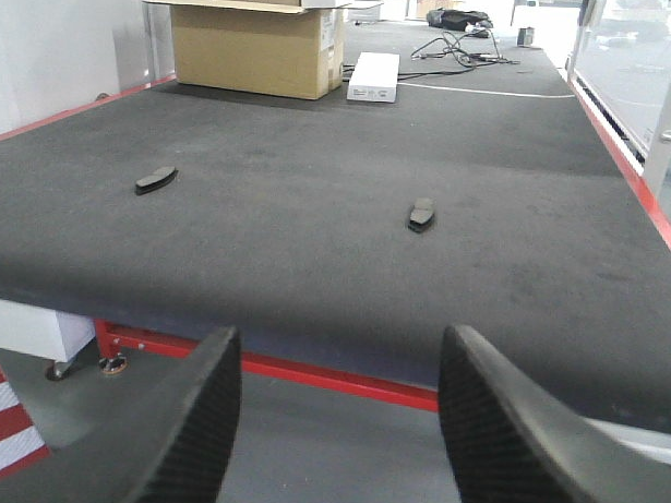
In terms of distance from the camera, does pixel (x=336, y=315) exceed pixel (x=263, y=411)?

Nope.

how far apart pixel (x=575, y=42) and pixel (x=335, y=56)
Report lengths in m.

0.95

Which is closer to where the photo was taken from, pixel (x=335, y=56) or pixel (x=59, y=227)?

pixel (x=59, y=227)

If you measured straight from pixel (x=336, y=315) to pixel (x=656, y=258) with a ruler, what would you get? Report lengths in m.

0.47

Length of the straight line joining pixel (x=59, y=227) and pixel (x=103, y=24)? Report lengths in m.

0.90

Who's closer to the camera, pixel (x=656, y=258) or pixel (x=575, y=42)?

pixel (x=656, y=258)

